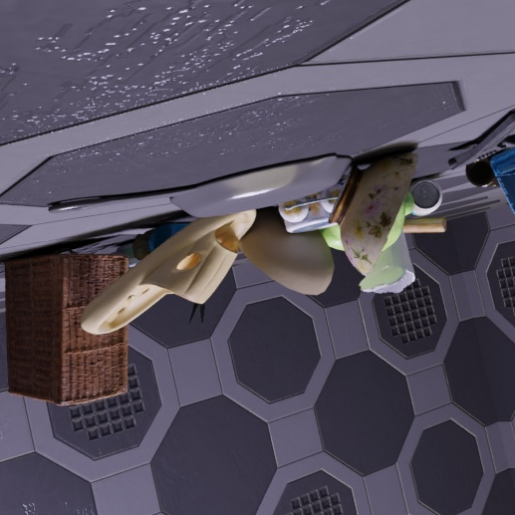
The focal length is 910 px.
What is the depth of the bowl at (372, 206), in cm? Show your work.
Edges: (411, 152), (359, 272)
Physical size ≈ 14.4 cm
Size in pixels = √((411 - 359)² + (272 - 152)²) = 131 px
Distance = focal length · physical size / size in pixels = 910 · 14.4 / 131 = 100.0 cm
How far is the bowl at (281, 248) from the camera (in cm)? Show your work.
Edges: (240, 238), (330, 283)
Physical size ≈ 13.3 cm
Size in pixels = √((330 - 240)² + (283 - 238)²) = 101 px
Distance = focal length · physical size / size in pixels = 910 · 13.3 / 101 = 119.8 cm
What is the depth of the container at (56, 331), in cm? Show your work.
Edges: (66, 253), (66, 405)
Physical size ≈ 19.6 cm
Size in pixels = 405 - 253 = 152 px
Distance = focal length · physical size / size in pixels = 910 · 19.6 / 152 = 117.3 cm
